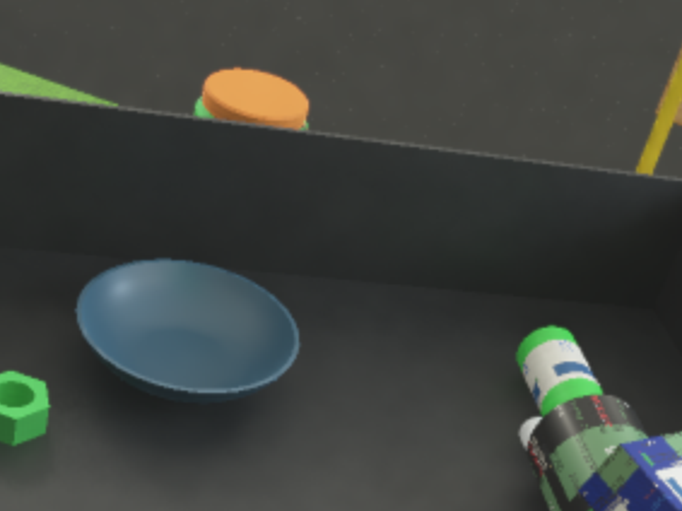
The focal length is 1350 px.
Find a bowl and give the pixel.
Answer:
(186,331)

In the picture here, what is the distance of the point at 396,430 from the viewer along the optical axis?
87.0 cm

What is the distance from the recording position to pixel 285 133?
3.063 feet

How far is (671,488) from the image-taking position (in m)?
0.681

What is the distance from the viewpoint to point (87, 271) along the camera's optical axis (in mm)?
942

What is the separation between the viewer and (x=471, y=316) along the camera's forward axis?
1.008 m

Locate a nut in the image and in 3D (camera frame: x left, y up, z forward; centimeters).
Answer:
(10, 408), at (18.9, -8.8, 77.1)

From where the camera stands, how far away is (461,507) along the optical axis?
2.690 feet

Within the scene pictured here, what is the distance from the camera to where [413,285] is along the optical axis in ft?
3.365
